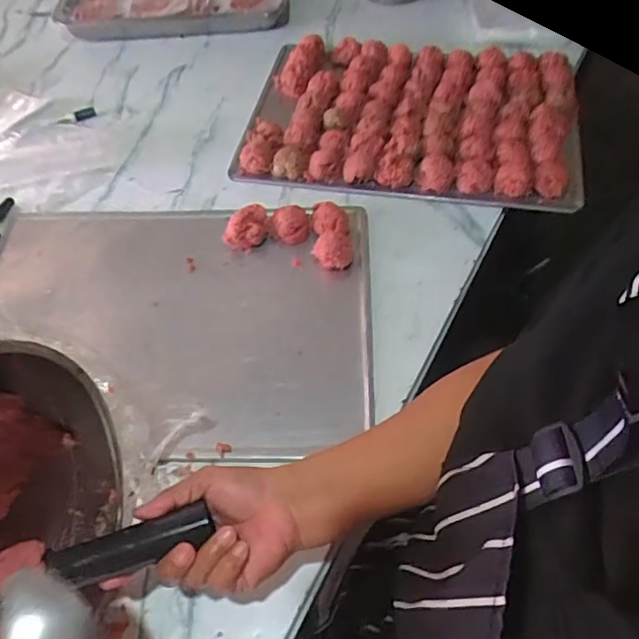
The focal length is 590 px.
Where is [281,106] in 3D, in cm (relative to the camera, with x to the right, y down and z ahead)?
(-5.9, -32.8, 90.1)

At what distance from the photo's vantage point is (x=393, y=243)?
69.5cm

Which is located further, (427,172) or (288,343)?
(427,172)

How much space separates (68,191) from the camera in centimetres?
78.5

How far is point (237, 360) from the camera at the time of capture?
0.620 metres

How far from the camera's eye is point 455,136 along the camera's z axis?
78.0cm

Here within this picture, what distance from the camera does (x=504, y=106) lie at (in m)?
0.803

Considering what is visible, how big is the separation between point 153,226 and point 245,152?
0.156 metres

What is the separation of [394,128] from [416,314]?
11.76 inches

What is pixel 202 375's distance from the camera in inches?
23.74

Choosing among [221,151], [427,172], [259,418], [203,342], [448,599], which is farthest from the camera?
[221,151]

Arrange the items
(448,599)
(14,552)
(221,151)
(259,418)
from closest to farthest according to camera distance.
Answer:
(448,599) < (14,552) < (259,418) < (221,151)

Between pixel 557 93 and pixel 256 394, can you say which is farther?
pixel 557 93

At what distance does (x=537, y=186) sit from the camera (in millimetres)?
732

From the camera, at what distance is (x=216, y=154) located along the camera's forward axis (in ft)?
2.690

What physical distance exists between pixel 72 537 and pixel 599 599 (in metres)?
0.424

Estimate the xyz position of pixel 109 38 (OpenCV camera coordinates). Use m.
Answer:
(-0.339, -0.452, 0.942)

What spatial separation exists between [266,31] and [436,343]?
26.13 inches

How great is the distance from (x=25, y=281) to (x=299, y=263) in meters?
0.324

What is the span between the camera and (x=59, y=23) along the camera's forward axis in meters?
0.933

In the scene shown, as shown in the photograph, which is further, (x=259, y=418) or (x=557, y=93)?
(x=557, y=93)

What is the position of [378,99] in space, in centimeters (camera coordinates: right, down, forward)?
(8.2, -30.6, 81.5)

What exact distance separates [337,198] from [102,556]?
0.501 m
